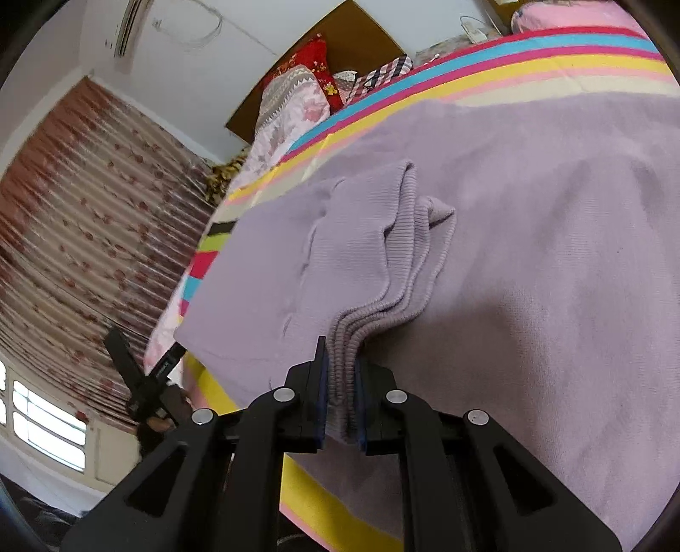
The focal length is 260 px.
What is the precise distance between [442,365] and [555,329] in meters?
0.06

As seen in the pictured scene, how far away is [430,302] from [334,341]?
54mm

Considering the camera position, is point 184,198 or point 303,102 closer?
point 303,102

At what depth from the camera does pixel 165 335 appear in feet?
2.64

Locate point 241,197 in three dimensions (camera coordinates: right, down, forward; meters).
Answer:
(-0.278, -0.232, 0.654)

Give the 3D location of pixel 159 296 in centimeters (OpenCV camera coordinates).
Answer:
(-143.7, 11.4, 168.6)

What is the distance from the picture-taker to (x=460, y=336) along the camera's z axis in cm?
11.6

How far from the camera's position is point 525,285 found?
10.4 centimetres

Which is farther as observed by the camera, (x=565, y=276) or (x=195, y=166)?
(x=195, y=166)

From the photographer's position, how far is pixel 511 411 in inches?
3.30

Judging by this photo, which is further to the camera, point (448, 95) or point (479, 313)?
point (448, 95)

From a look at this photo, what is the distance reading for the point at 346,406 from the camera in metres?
0.10

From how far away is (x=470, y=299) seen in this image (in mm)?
120

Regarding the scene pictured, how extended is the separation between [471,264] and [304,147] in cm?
47.2

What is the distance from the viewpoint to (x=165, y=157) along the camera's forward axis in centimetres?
179.4

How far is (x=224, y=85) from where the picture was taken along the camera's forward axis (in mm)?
1456

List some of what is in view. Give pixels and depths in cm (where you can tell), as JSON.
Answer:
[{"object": "patterned curtain", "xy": [85, 212]}, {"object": "pants", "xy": [531, 237], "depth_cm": 11.0}]

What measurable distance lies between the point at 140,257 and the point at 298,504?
86.13 inches
